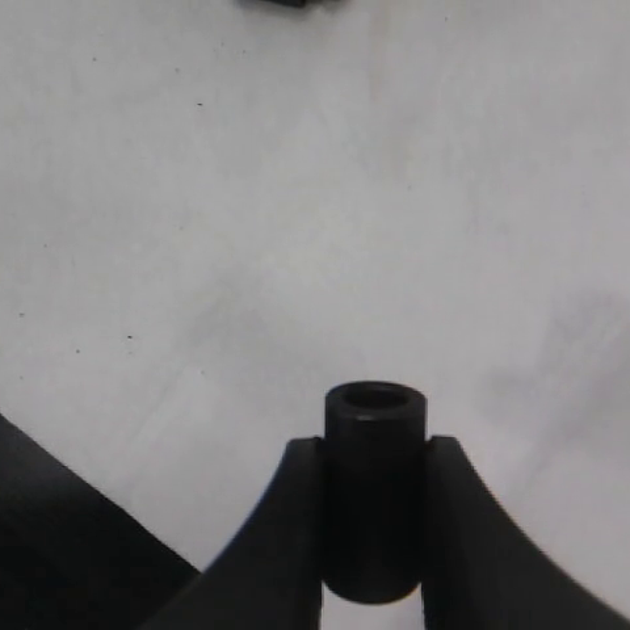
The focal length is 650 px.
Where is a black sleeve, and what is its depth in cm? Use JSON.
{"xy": [374, 433], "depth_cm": 10.3}
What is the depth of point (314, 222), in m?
0.279
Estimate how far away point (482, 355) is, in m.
0.274
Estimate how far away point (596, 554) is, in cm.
27.1
